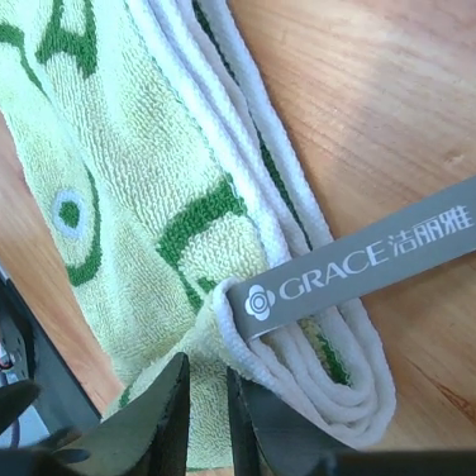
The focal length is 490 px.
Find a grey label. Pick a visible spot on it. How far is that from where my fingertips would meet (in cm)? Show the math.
Where the fingertips would meet: at (210, 369), depth ~ 14.9 cm
Grey label: at (474, 214), depth ~ 8.4 cm
Forward = object depth - fingertip depth = 8.4 - 14.9 = -6.5 cm
Right of the fingertips ~ 4.6 cm
Down from the fingertips ~ -3.5 cm
Distance = sqrt(forward**2 + right**2 + down**2) = sqrt((-6.5)**2 + 4.6**2 + (-3.5)**2) = 8.7 cm
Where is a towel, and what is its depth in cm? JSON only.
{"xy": [163, 176], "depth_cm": 13.1}
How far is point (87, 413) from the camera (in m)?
0.33
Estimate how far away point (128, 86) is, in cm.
12.9
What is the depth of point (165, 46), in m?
0.12
